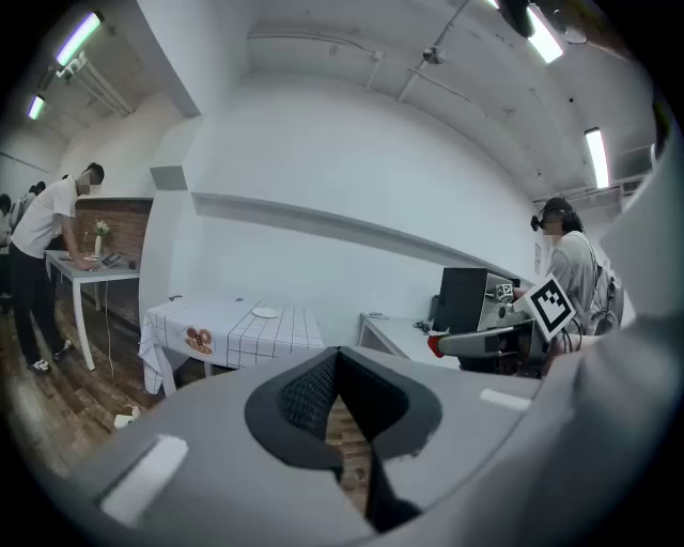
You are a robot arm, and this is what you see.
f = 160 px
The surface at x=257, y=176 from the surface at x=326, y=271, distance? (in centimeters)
About 91.6 cm.

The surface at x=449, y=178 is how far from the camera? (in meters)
About 1.345 m.

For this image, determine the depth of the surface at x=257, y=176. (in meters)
About 1.023 m.

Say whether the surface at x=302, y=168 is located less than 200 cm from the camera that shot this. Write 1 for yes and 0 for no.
1

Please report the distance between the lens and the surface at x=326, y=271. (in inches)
About 50.9 in.

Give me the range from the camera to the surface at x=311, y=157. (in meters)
About 1.094 m.

